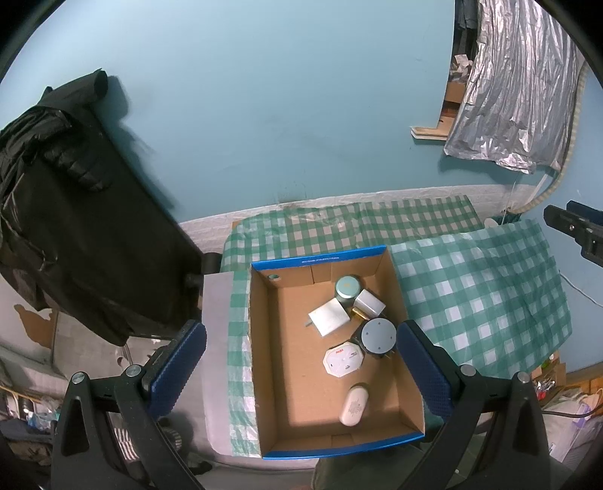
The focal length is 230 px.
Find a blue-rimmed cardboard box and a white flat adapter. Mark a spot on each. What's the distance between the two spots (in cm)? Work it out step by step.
Blue-rimmed cardboard box: at (286, 377), depth ≈ 37.3 cm
White flat adapter: at (329, 319), depth ≈ 39.3 cm
Gap in the image plane ≈ 13.1 cm
Depth gap = 39.3 − 37.3 = 2.0 cm
Straight-line distance = √(gap in the image plane² + depth gap²) = √(13.1² + 2.0²) = 13.3 cm
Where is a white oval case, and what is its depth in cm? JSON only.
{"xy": [353, 405], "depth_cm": 31.2}
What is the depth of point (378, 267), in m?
0.415
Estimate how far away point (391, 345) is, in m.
0.316
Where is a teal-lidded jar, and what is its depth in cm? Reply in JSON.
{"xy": [348, 288], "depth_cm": 38.1}
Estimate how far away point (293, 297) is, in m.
0.451
